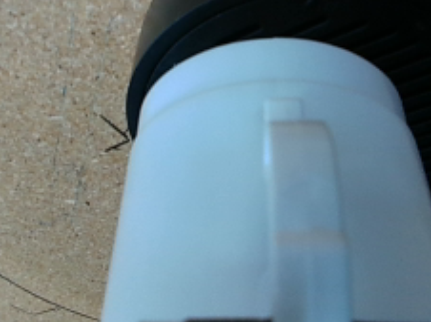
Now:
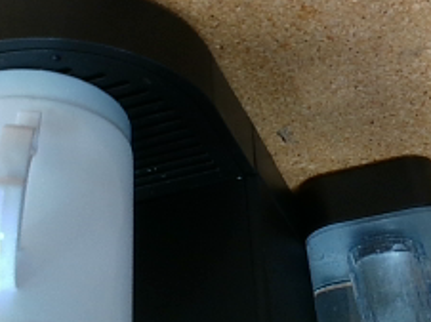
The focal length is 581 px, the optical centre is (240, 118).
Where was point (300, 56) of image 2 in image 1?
out of view
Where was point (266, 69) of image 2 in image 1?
out of view
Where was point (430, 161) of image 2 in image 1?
out of view
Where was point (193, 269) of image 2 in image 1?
out of view
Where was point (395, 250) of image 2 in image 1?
out of view
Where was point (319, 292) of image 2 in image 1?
out of view
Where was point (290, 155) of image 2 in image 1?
out of view
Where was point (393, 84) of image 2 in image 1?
out of view
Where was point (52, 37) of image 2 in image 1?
out of view
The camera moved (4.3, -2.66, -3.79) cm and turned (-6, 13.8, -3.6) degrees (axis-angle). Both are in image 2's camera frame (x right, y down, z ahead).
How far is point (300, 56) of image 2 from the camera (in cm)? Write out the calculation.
Same point in image 1: out of view, so can't triangulate
Depth by eye ≈ 23.8 cm
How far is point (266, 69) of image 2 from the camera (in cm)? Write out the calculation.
Same point in image 1: out of view, so can't triangulate
Depth by eye ≈ 24.3 cm
